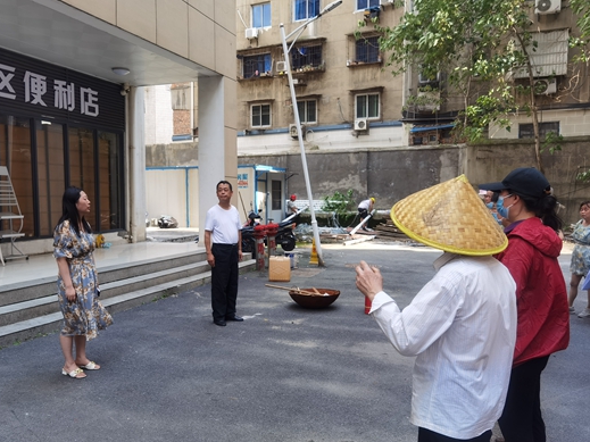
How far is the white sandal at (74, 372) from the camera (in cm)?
462.8
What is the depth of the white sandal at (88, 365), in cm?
481.8
